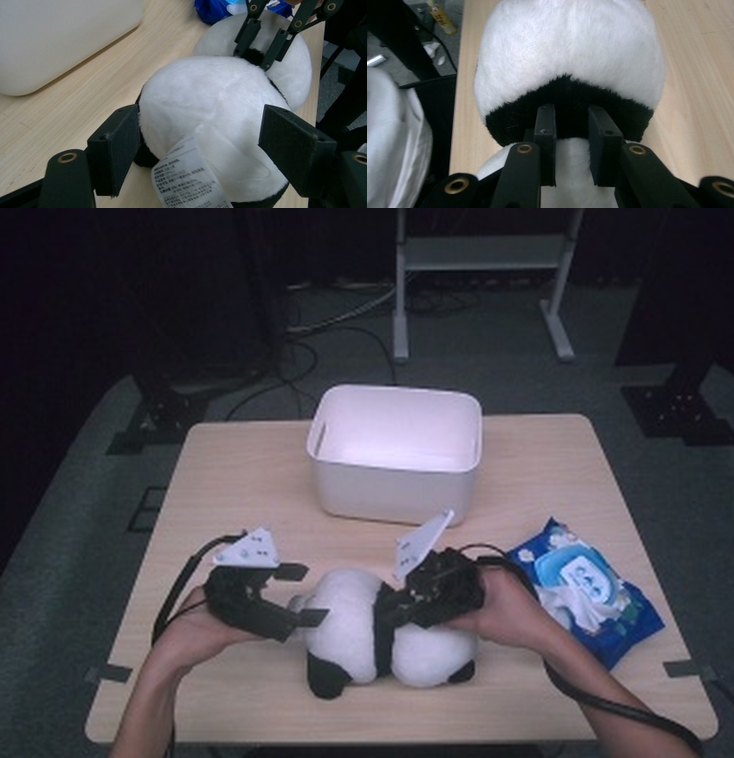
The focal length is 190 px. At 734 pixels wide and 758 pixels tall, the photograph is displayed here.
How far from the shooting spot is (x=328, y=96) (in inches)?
46.09

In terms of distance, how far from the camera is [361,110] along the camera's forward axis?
430 mm

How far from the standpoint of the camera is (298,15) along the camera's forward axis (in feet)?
0.490

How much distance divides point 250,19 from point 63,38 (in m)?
0.218

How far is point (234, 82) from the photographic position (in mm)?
122

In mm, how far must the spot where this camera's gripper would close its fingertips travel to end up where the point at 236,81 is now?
34

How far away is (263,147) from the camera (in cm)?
9.6

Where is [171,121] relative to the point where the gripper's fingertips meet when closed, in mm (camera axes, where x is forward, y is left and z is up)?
(5, 17, -4)

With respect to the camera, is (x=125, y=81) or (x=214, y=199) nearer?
(x=214, y=199)

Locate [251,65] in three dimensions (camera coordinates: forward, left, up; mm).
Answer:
(141, -52, 29)

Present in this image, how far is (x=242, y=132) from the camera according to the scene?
0.353 feet

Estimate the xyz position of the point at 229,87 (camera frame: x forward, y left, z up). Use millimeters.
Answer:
(118, -30, 10)

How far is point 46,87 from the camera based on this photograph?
254 mm

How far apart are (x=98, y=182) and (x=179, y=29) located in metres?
0.330

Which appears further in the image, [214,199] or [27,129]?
[27,129]

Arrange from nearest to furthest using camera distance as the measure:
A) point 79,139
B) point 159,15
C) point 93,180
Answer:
point 93,180 → point 79,139 → point 159,15

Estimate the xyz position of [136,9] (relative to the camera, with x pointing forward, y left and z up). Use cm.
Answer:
(31.0, 7.7, 15.6)

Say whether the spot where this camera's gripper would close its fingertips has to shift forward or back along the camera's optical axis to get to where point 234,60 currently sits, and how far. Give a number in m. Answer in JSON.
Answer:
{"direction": "forward", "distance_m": 0.030}

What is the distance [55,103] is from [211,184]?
235mm

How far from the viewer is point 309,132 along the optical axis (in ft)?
0.213

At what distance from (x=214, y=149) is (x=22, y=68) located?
23.4cm

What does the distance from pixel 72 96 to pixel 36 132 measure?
0.193ft

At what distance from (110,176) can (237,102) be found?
3.15 inches

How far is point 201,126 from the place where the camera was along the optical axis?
0.356ft

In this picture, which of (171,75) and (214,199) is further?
(171,75)

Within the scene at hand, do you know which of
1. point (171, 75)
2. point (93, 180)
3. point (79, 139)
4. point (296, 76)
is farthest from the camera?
point (79, 139)

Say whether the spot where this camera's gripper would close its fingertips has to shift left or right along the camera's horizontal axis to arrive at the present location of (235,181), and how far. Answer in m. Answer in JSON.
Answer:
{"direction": "right", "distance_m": 0.019}
